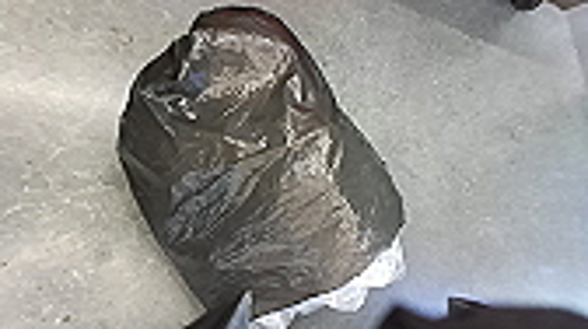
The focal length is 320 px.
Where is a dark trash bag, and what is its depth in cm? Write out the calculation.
Position in the image: (267, 197)
Edge pixels: (167, 51), (330, 288)
Size in pixels = √((330 - 167)² + (288 - 51)²) = 288 px
Real size ≈ 29.0 cm
Distance from the camera = focal length × real size / size in pixels = 320 × 29.0 / 288 = 32.2 cm
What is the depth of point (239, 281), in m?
0.347
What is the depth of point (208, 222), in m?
0.334
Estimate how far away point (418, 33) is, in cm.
78.9
